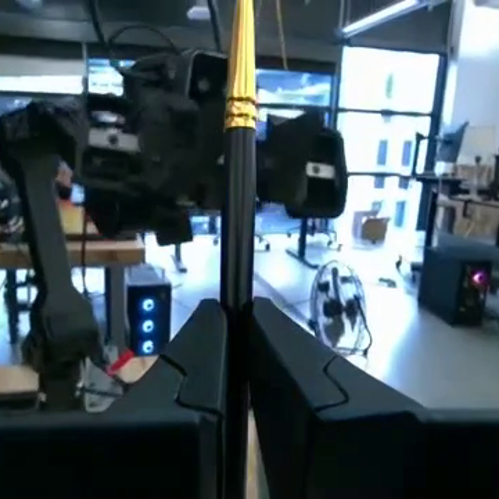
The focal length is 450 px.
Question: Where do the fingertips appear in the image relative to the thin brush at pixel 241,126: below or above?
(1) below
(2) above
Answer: 1

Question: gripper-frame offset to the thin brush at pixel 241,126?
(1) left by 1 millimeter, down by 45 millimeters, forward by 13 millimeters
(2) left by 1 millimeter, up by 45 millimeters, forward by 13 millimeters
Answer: 2

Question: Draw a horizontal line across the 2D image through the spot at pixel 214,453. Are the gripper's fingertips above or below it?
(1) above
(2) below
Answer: 1

